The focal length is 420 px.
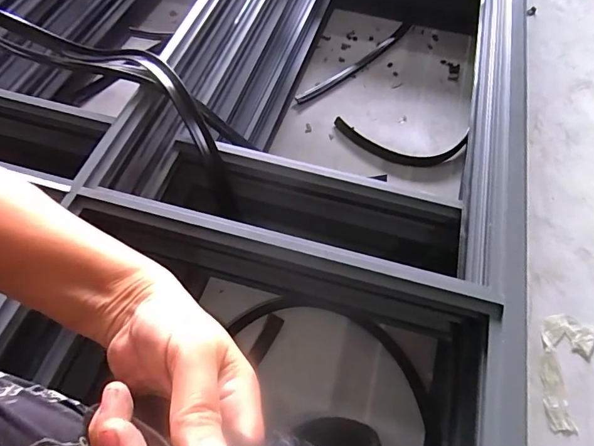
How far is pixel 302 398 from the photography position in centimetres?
80.7

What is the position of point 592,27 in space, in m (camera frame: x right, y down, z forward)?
(1.070, -0.708, 1.513)

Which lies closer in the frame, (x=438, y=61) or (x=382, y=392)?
(x=382, y=392)

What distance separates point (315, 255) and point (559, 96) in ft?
3.915

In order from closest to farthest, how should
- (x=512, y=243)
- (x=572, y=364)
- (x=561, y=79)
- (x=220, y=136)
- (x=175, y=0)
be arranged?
(x=512, y=243) < (x=220, y=136) < (x=572, y=364) < (x=561, y=79) < (x=175, y=0)

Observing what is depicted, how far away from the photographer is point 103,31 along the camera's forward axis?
50.21 inches

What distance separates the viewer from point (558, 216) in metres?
1.055

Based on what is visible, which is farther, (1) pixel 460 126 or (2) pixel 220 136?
(1) pixel 460 126

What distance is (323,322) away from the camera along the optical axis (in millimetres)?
860

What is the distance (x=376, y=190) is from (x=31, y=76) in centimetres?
84.1

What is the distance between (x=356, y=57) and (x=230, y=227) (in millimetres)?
1009

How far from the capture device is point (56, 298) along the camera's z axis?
0.841 feet

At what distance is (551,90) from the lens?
1.312 metres

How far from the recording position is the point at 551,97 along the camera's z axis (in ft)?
4.241

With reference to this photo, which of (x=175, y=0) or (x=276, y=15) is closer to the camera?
(x=276, y=15)

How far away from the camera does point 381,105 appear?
1237 millimetres

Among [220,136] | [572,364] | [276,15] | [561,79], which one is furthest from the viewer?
[561,79]

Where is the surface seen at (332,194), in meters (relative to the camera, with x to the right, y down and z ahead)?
(0.061, -0.048, 0.705)

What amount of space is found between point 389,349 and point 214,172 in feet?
1.605

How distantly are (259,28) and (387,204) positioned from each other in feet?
1.935

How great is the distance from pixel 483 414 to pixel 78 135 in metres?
0.782

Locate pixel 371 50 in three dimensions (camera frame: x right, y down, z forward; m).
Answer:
(0.243, -0.566, 1.370)

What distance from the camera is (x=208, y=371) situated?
0.196 m
